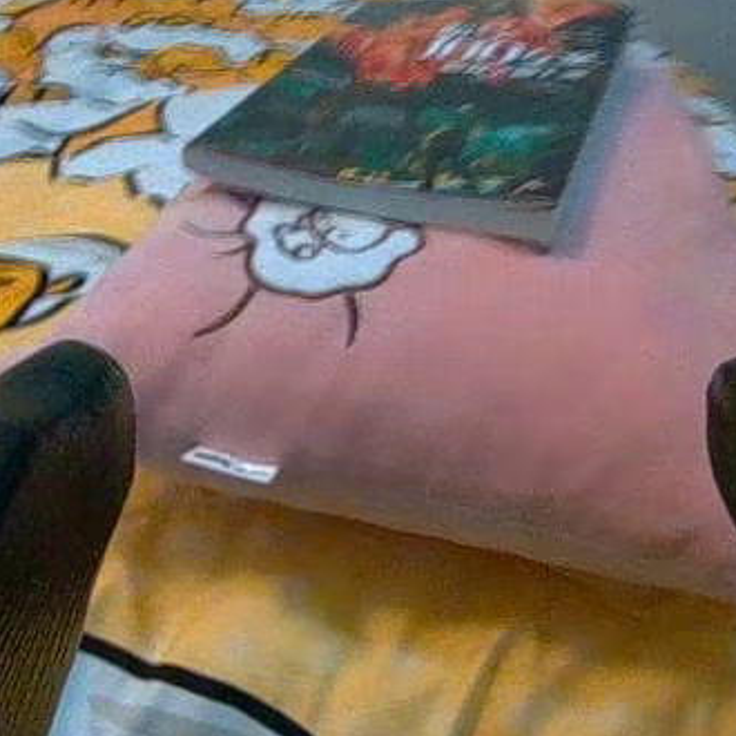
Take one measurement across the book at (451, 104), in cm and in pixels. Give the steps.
Real size ≈ 15.0 cm
Edges: (275, 75), (616, 132)
Apparent size = √((616 − 275)² + (132 − 75)²) = 346 px
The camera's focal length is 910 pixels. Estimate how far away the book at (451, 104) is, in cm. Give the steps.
Distance from the camera = focal length × real size / apparent size = 910 × 15.0 / 346 = 39.5 cm
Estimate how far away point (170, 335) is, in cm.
29.5
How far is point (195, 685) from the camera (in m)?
0.295
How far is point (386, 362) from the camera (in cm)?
28.2
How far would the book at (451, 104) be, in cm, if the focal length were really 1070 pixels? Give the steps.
Distance from the camera = focal length × real size / apparent size = 1070 × 15.0 / 346 = 46.4 cm
